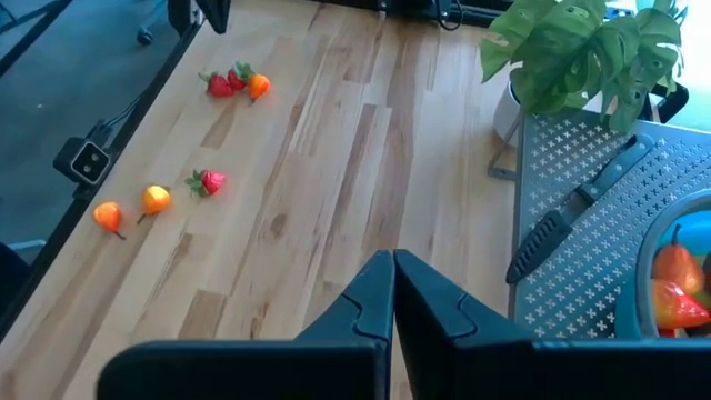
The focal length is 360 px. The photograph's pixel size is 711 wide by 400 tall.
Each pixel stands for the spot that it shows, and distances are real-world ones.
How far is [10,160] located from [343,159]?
5.509ft

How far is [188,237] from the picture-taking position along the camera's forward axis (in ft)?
1.462

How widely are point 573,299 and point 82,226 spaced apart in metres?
0.548

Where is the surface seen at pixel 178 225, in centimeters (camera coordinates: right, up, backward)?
(-23.2, -3.2, -45.2)

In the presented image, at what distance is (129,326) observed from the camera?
396 millimetres

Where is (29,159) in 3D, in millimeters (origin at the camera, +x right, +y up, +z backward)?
(-1347, 161, -1440)

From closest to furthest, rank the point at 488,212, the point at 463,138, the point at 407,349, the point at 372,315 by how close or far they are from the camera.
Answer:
the point at 372,315, the point at 407,349, the point at 488,212, the point at 463,138

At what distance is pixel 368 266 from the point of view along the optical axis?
90mm

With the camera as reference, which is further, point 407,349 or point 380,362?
point 407,349

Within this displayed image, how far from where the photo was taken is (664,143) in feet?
1.163

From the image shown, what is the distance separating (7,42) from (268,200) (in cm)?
217.5

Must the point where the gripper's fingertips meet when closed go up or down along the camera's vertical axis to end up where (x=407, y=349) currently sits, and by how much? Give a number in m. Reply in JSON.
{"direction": "down", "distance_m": 0.017}

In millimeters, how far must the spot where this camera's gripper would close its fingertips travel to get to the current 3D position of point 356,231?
346

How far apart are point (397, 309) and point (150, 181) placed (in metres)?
0.489

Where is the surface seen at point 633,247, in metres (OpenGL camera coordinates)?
(0.233, -0.041, -0.305)

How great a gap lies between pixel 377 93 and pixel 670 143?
1.204 feet

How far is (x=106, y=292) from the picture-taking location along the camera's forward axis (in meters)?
0.412

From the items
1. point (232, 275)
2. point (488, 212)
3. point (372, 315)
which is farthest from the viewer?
point (488, 212)

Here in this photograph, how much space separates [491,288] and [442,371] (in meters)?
0.396

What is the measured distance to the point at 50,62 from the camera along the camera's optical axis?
5.532ft

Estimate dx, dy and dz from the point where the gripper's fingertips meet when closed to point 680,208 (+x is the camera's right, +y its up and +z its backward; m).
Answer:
(0.201, 0.012, -0.127)

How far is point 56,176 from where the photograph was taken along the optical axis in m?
1.405

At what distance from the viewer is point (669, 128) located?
363mm

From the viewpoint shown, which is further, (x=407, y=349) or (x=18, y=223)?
(x=18, y=223)

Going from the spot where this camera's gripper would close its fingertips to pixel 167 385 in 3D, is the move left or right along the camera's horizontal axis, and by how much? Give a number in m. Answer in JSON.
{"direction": "left", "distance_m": 0.029}

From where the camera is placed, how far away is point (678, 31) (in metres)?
0.330

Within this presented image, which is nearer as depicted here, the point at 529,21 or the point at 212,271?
the point at 529,21
